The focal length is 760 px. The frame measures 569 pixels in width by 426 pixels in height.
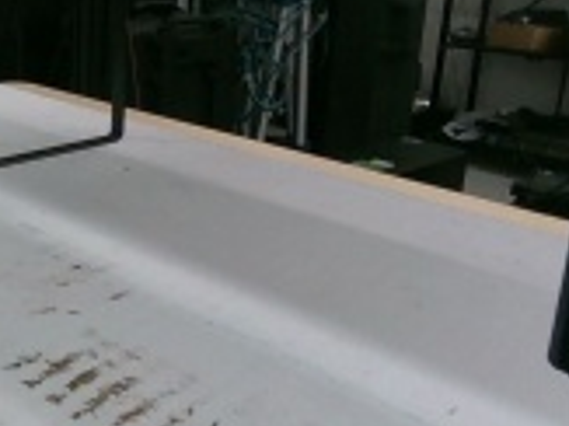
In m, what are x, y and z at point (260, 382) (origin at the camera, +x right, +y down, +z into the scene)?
(-0.009, 0.054, 0.250)

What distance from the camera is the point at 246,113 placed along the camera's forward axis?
2.354 m

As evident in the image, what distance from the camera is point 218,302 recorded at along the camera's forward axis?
300mm

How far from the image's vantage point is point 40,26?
211.1 centimetres

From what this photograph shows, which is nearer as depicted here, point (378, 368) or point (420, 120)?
point (378, 368)

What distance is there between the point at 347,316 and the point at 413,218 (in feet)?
0.399

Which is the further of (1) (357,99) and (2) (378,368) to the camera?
(1) (357,99)

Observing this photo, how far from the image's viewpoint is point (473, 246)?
384 mm

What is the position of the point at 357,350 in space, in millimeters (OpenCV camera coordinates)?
(23, 47, 277)

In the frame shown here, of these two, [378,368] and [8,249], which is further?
[8,249]

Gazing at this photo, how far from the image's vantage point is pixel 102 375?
0.240 m

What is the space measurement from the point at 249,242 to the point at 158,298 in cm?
7.4

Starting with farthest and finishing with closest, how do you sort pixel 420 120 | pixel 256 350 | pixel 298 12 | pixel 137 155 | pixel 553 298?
pixel 420 120, pixel 298 12, pixel 137 155, pixel 553 298, pixel 256 350

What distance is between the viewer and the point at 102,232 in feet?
1.158

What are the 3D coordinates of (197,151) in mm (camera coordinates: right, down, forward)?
(-58, -40, 495)

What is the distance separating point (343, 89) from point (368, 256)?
219.7cm

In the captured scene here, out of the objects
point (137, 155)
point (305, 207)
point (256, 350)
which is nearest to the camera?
point (256, 350)

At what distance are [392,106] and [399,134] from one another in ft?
0.412

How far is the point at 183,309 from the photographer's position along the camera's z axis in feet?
0.951

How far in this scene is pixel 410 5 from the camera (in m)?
2.497

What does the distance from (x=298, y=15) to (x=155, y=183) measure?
2075 millimetres

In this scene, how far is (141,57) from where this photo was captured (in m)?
1.949

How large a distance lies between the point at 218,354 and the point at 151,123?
33.8cm
